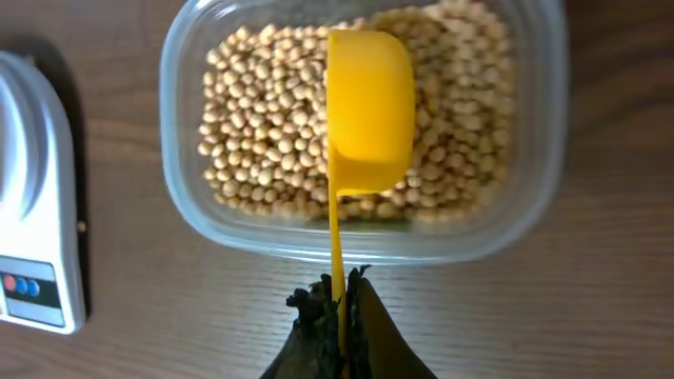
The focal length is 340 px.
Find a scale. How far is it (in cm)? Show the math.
Position in the image: (40, 288)
Edge pixels: (42, 75), (42, 328)
Apparent span = 328 - 75 = 253 px
True span ≈ 20.1 cm
Depth = focal length * true span / apparent span = 340 * 20.1 / 253 = 27.0 cm
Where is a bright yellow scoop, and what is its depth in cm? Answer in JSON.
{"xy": [371, 77], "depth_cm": 11.2}
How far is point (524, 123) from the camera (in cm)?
12.3
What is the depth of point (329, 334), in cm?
7.0
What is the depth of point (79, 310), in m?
0.268
